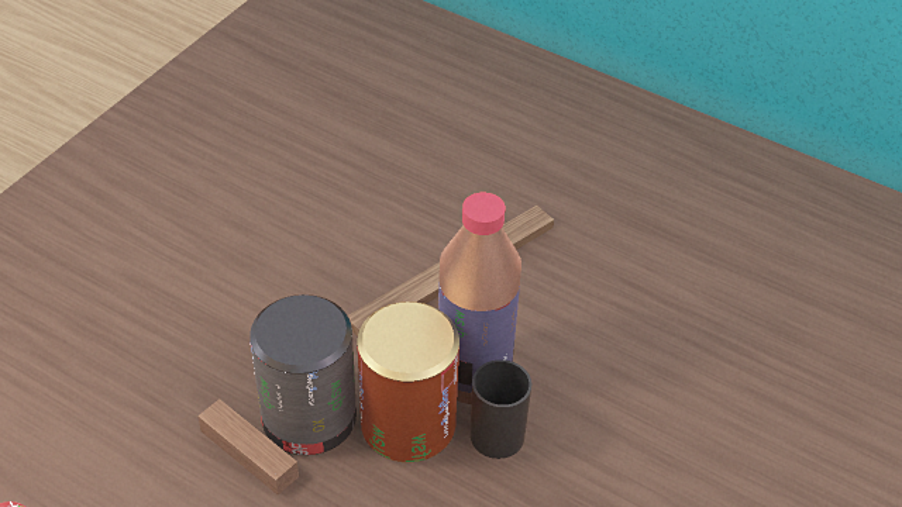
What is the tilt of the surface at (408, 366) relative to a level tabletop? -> 3°
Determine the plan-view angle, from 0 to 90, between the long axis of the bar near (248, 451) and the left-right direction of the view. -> 41°
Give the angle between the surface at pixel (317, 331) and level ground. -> 0°
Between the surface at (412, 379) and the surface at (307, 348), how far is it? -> 7.9 centimetres
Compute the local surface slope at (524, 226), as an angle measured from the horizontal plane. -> 1°
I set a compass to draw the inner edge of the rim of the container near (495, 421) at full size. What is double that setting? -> 4.0 centimetres
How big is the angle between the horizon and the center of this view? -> 47°
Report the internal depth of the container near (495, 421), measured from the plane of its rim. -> 6.4 centimetres
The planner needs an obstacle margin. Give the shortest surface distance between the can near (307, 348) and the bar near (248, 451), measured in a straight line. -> 0.6 centimetres
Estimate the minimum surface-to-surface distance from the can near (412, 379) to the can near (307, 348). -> 0.4 centimetres
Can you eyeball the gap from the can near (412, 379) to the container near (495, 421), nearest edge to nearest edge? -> 1.1 centimetres
